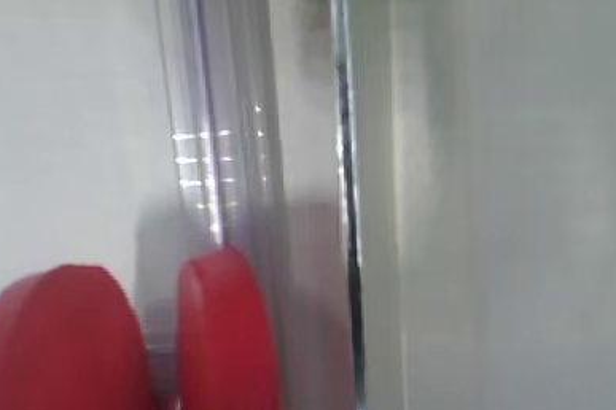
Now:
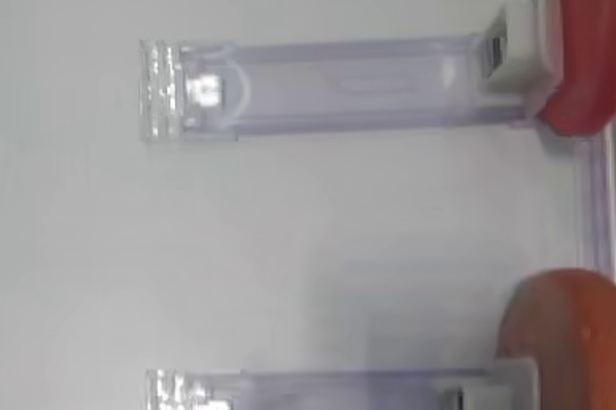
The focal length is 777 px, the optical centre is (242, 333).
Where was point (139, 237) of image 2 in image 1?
out of view
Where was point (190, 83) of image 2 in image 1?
out of view
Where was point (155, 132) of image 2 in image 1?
out of view
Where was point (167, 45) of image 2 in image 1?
out of view
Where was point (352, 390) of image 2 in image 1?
out of view
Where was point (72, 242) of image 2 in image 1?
out of view
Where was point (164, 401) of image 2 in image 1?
out of view
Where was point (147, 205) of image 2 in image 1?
out of view
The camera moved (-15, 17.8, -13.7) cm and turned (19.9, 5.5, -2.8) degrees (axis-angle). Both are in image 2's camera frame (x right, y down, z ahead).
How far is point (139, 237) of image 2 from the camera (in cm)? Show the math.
Same point in image 1: out of view, so can't triangulate
Estimated depth ≈ 30.5 cm
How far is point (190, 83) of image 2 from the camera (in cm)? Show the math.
Same point in image 1: out of view, so can't triangulate
Estimated depth ≈ 30.7 cm
